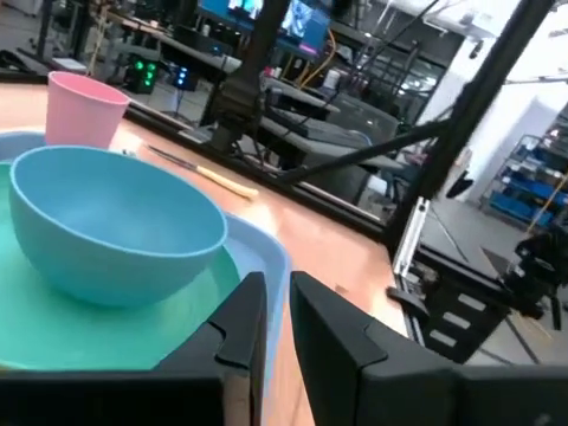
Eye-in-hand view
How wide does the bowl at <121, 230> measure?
Somewhere near 12.2 cm.
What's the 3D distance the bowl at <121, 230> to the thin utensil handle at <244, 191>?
Just about 32.4 cm.
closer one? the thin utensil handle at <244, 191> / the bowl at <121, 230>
The bowl is the nearer one.
